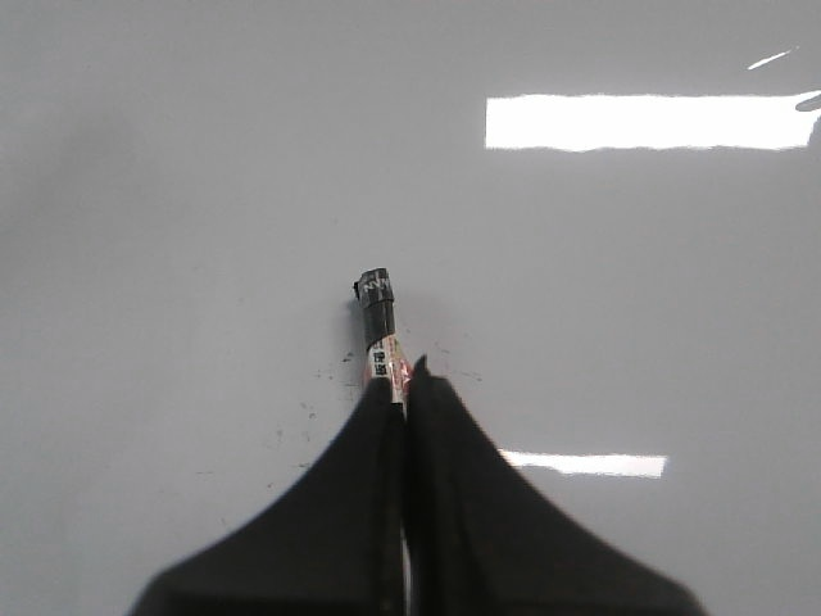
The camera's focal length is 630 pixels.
Where's the marker at (379,315) relative to the claw, left or right?
Answer: Left
Suppose you drive the end effector forward by 40 centimeters. Would you still come up short of the whiteboard at (194,193)? Write 1 for yes and 0 for no.
Answer: 0
Is the gripper going to be short of the marker at (379,315) even after moving 10 centimeters in the direction it points? Write 1 for yes and 0 for no.
Answer: 1
